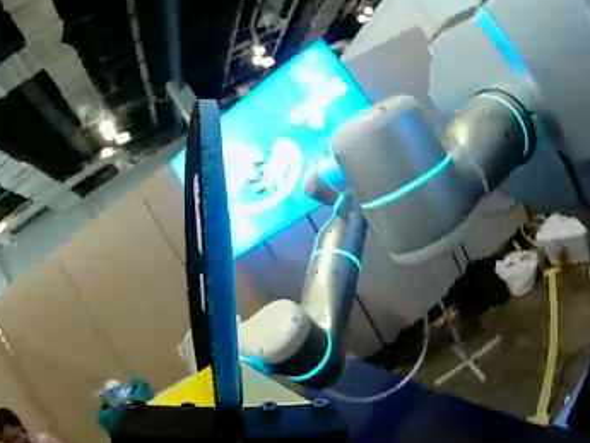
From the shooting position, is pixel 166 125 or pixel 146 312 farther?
pixel 166 125

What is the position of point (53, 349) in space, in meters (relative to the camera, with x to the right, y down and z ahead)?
(-1.672, 0.925, 2.026)

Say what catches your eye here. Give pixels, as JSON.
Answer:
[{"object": "insole", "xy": [211, 255]}]

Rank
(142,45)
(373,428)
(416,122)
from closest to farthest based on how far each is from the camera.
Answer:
(416,122)
(373,428)
(142,45)

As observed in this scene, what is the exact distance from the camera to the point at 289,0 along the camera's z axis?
6276 millimetres

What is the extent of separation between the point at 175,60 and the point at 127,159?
2.578 meters

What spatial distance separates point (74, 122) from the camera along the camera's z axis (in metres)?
5.718

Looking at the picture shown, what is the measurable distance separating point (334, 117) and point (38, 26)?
165.25 inches

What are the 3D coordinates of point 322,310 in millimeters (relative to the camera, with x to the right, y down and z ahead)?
(48, 146, 588)

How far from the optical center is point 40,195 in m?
6.286

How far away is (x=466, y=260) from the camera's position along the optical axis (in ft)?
8.073

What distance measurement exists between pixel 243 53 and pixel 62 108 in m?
3.979

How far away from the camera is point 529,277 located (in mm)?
1963

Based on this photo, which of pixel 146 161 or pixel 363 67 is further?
pixel 146 161

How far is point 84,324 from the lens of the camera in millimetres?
2083

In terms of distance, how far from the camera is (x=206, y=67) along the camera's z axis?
679.3 cm

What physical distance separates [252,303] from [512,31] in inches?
82.21

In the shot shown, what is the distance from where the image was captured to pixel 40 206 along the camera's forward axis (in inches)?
255.29
